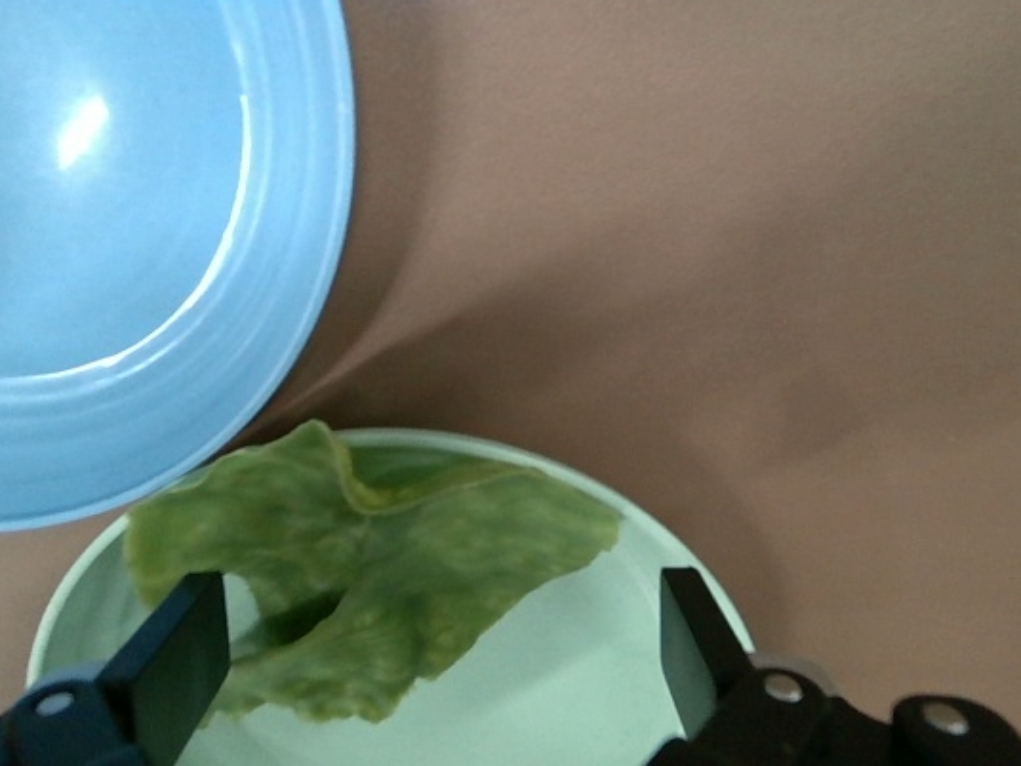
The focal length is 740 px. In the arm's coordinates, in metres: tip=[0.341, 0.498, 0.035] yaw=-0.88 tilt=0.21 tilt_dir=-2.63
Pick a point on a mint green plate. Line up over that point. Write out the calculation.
Mint green plate: at (585, 692)
Spot straight below the gripper: (451, 534)
Error right in the picture ≈ 0.036 m
Error up in the picture ≈ -0.066 m
Picture right, in the arm's axes = (cos(yaw), sin(yaw)) = (cos(-0.88), sin(-0.88)) = (0.637, -0.771)
Picture up, in the arm's axes = (-sin(yaw), cos(yaw)) = (0.771, 0.637)
Move = error right * picture right + error up * picture up = 0.036 * (0.637, -0.771) + (-0.066) * (0.771, 0.637) = (-0.028, -0.070) m
New position = tip + move = (0.341, 0.498) + (-0.028, -0.070) = (0.313, 0.428) m
Distance to move = sqrt((-0.028)^2 + (-0.070)^2) = 0.075 m
Lined up before moving (within 0.02 m)? 0.075 >= 0.02, so no
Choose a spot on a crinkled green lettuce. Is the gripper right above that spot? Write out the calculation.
Crinkled green lettuce: at (376, 585)
Spot straight below the gripper: (451, 534)
Error right in the picture ≈ -0.019 m
Error up in the picture ≈ -0.015 m
Picture right, in the arm's axes = (cos(yaw), sin(yaw)) = (cos(-0.88), sin(-0.88)) = (0.637, -0.771)
Picture up, in the arm's axes = (-sin(yaw), cos(yaw)) = (0.771, 0.637)
Move = error right * picture right + error up * picture up = -0.019 * (0.637, -0.771) + (-0.015) * (0.771, 0.637) = (-0.024, 0.005) m
New position = tip + move = (0.341, 0.498) + (-0.024, 0.005) = (0.317, 0.503) m
Distance to move = sqrt((-0.024)^2 + 0.005^2) = 0.025 m
Lined up (within 0.02 m)? 0.025 >= 0.02, so no
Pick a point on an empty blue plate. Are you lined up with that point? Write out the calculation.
Empty blue plate: at (52, 174)
Spot straight below the gripper: (451, 534)
Error right in the picture ≈ -0.093 m
Error up in the picture ≈ 0.086 m
Picture right, in the arm's axes = (cos(yaw), sin(yaw)) = (cos(-0.88), sin(-0.88)) = (0.637, -0.771)
Picture up, in the arm's axes = (-sin(yaw), cos(yaw)) = (0.771, 0.637)
Move = error right * picture right + error up * picture up = -0.093 * (0.637, -0.771) + 0.086 * (0.771, 0.637) = (0.007, 0.126) m
New position = tip + move = (0.341, 0.498) + (0.007, 0.126) = (0.348, 0.624) m
Distance to move = sqrt(0.007^2 + 0.126^2) = 0.126 m
Lined up (within 0.02 m)? 0.126 >= 0.02, so no
